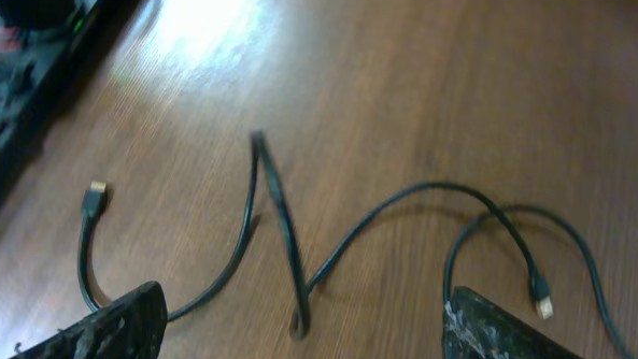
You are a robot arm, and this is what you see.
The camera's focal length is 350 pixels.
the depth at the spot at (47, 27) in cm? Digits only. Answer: 28
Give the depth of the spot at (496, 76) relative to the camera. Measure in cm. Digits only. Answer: 36
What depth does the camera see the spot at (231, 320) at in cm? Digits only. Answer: 27
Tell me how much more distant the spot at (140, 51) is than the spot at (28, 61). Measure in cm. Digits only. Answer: 5
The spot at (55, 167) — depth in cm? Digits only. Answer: 29
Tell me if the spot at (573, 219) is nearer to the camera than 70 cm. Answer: Yep
